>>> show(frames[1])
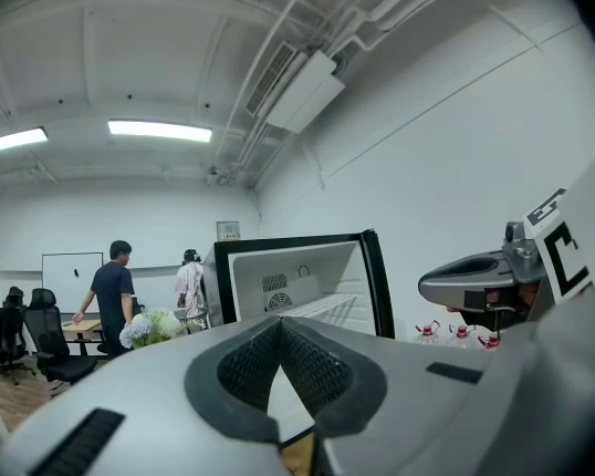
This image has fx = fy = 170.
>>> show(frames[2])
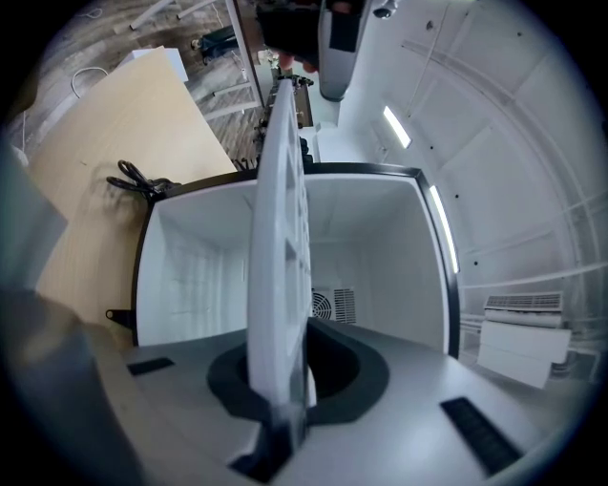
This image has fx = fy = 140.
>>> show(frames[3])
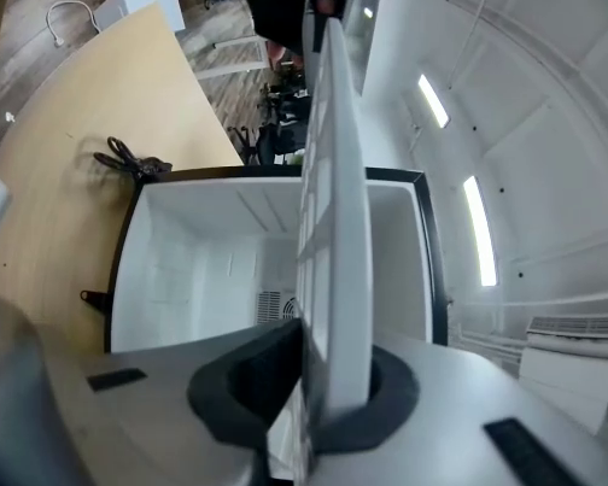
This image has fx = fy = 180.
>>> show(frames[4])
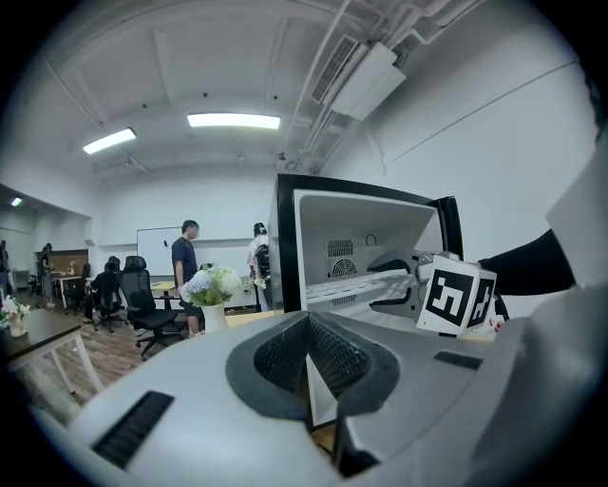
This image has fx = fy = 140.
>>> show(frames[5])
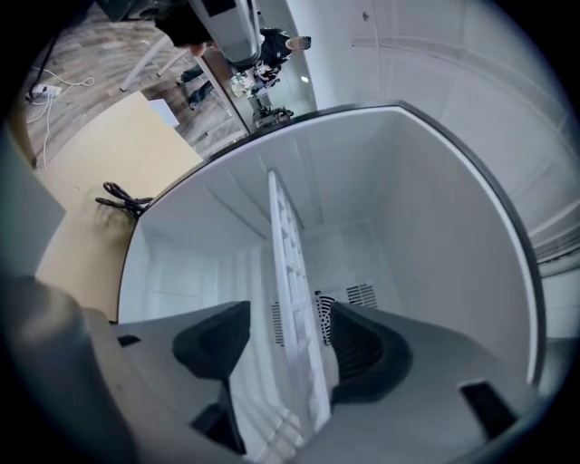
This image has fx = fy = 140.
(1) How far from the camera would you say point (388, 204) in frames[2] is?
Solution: about 0.20 m
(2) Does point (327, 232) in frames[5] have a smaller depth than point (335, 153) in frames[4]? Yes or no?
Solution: yes
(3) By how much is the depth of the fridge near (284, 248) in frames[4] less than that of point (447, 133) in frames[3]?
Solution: 2.01 m
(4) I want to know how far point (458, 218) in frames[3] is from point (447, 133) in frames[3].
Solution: about 1.45 m
